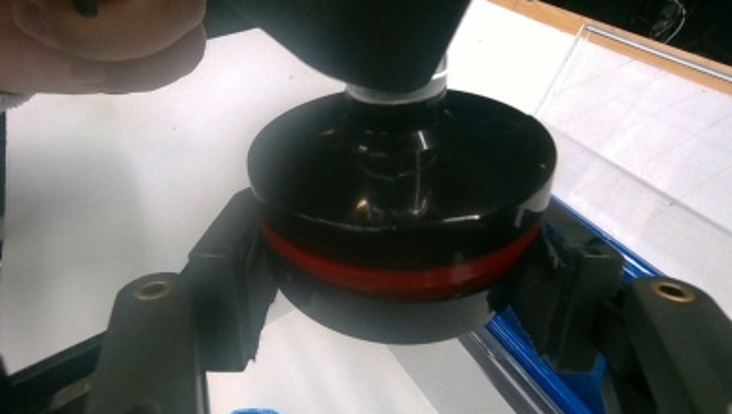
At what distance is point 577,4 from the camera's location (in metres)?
1.306

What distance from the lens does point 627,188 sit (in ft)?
0.827

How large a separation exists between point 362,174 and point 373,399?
0.406ft

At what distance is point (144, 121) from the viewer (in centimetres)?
31.5

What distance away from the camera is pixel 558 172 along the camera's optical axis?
264mm

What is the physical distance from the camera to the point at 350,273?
0.232 ft

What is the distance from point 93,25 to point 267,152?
0.217 feet

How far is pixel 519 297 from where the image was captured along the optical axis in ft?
0.298

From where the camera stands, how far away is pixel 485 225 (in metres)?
0.068

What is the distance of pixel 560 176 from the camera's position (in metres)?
0.261

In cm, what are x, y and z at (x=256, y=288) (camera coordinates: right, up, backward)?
(-2.2, -1.6, -8.1)

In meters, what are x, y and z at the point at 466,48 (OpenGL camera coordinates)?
(0.096, 0.152, -0.394)

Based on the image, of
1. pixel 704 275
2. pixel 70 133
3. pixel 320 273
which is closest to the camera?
pixel 320 273

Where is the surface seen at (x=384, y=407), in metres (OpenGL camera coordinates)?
(0.007, -0.080, -0.164)

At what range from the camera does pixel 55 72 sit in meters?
0.124

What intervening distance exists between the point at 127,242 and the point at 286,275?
18.9 cm

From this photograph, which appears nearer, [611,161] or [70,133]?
[611,161]

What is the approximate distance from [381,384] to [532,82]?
282 mm

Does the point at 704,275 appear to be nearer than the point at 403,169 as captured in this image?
No

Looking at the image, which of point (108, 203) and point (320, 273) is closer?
point (320, 273)

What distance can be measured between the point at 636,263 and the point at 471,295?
6.13 inches

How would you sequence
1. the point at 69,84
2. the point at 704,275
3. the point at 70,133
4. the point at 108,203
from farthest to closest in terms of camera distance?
the point at 70,133 → the point at 108,203 → the point at 704,275 → the point at 69,84
